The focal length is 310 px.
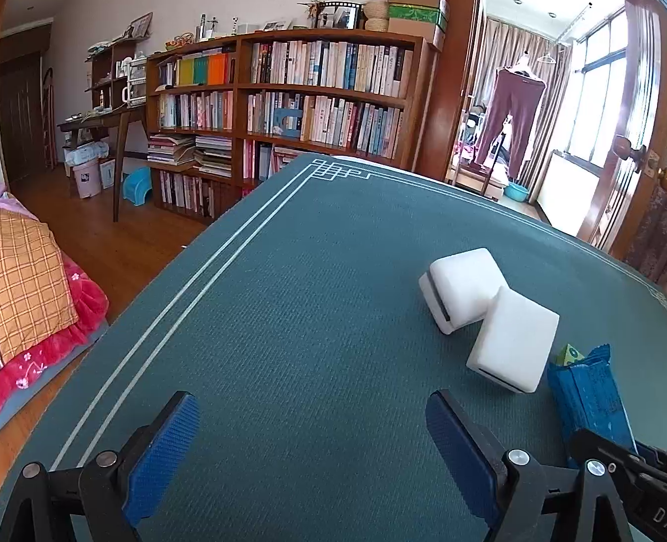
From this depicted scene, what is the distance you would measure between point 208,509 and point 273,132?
146.2cm

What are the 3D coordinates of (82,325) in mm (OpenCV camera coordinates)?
(-865, 160, 788)

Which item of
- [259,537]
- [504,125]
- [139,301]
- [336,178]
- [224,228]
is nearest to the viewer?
[259,537]

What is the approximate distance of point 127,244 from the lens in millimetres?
1498

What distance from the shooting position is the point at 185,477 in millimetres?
103

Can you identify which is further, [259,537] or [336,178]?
[336,178]

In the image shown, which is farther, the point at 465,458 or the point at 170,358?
the point at 170,358

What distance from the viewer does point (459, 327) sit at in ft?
0.599

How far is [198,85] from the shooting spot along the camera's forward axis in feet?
4.502

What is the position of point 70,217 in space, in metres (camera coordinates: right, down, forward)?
(-2.049, -0.507, 1.742)

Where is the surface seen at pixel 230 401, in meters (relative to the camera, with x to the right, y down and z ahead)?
(-0.053, 0.066, 0.141)

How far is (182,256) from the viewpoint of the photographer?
0.230 meters

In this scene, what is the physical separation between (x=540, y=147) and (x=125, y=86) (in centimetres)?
456.3

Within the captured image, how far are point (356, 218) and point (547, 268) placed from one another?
0.232 meters

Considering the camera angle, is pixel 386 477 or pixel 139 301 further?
pixel 139 301

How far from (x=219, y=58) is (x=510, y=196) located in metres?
3.560

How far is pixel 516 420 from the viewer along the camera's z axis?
0.147m

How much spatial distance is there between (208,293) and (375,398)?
0.431 ft

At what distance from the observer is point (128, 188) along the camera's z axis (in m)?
1.895

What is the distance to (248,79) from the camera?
1241 mm

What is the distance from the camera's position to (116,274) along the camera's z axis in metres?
1.281

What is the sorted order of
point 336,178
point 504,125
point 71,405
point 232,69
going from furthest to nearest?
1. point 504,125
2. point 232,69
3. point 336,178
4. point 71,405

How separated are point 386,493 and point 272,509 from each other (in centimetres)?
5.2
